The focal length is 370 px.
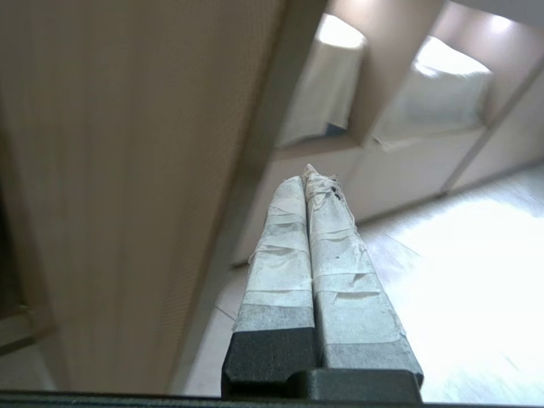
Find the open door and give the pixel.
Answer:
(126, 169)

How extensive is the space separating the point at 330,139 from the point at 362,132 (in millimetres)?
102

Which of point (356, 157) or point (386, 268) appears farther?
point (386, 268)

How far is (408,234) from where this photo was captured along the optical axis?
5.540 feet

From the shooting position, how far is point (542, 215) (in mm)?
2184

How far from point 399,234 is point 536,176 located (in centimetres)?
162.5

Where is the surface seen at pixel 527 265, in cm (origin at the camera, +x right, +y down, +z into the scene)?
(126.9, 30.6, 176.3)

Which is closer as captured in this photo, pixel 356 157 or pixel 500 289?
pixel 356 157

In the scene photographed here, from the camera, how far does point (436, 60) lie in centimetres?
117.1

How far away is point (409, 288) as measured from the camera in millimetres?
1441

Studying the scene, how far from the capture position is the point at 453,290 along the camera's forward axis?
1500 millimetres

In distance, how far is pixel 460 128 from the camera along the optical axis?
1446mm

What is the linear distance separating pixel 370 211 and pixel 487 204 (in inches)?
42.18

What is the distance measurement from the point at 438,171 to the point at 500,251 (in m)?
0.58

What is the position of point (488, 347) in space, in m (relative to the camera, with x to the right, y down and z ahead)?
(0.811, 0.537, 1.332)

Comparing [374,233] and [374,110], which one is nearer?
[374,110]

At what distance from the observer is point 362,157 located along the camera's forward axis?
1.15 meters

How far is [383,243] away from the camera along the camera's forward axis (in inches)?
63.01
